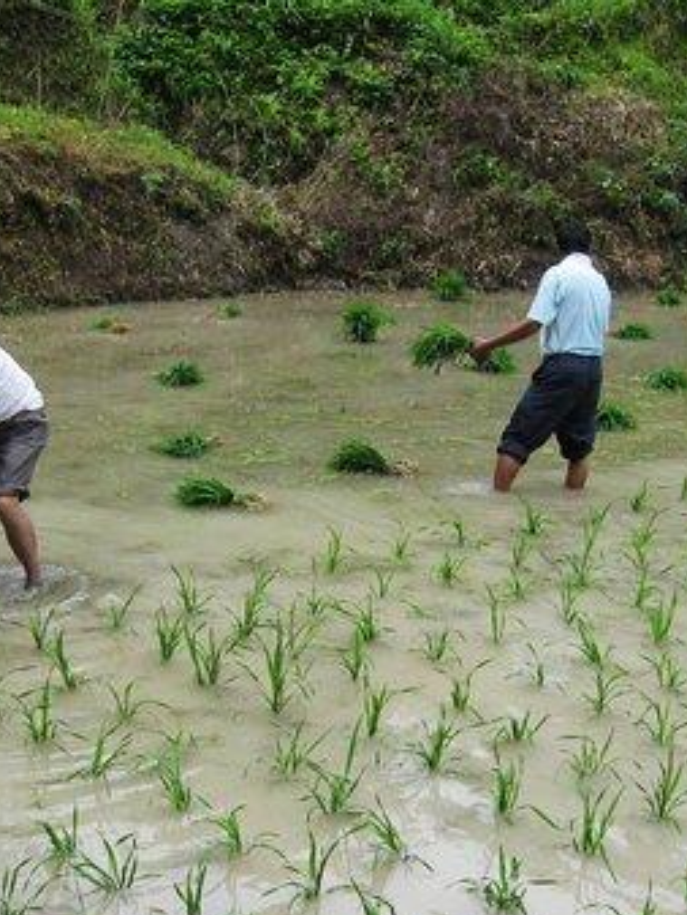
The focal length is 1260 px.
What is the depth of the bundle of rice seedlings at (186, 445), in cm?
695.3
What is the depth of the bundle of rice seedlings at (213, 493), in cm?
582.4
